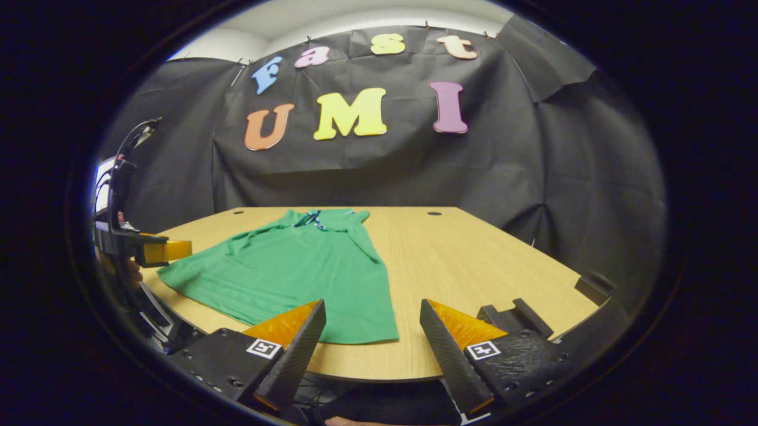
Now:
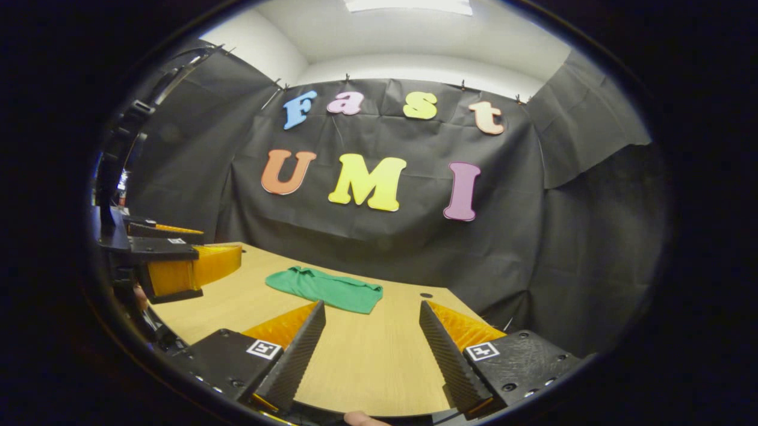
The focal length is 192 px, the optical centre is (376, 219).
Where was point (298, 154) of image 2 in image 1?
[276, 109]
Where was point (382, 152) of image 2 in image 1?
[358, 86]
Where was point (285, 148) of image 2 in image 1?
[261, 109]
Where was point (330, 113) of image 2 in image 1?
[299, 68]
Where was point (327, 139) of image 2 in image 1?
[301, 89]
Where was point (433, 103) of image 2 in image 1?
[400, 41]
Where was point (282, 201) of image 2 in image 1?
[269, 153]
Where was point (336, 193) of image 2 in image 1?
[321, 131]
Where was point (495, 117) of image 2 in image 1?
[465, 46]
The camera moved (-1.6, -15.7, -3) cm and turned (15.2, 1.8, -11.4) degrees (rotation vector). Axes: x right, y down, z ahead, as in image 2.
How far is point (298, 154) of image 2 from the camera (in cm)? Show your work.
In image 1: (276, 109)
Lens distortion: too large to triangulate
Depth ≈ 99.9 cm
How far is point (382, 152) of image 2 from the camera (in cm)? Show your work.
In image 1: (358, 86)
Lens distortion: too large to triangulate
Depth ≈ 96.1 cm
